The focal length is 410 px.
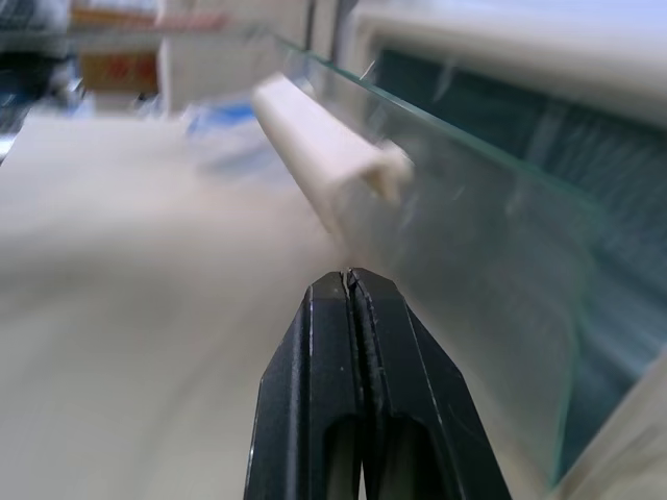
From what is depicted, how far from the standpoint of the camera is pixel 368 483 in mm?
65

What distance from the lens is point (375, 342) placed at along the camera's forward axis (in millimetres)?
67

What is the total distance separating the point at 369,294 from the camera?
76 mm

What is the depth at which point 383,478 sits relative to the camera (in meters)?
0.06

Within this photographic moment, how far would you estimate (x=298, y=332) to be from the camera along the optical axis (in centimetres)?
7.0

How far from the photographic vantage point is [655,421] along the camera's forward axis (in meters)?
0.14

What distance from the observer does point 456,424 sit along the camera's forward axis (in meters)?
0.06

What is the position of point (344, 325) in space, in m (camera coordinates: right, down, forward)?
(0.003, 0.013, 0.071)

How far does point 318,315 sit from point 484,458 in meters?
0.03

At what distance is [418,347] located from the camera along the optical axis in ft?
0.22

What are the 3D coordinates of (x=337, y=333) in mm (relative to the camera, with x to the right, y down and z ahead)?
(2, 14, 69)

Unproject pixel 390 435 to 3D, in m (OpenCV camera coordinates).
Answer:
(0.009, 0.027, 0.059)

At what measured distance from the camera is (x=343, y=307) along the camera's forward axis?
7.5 centimetres
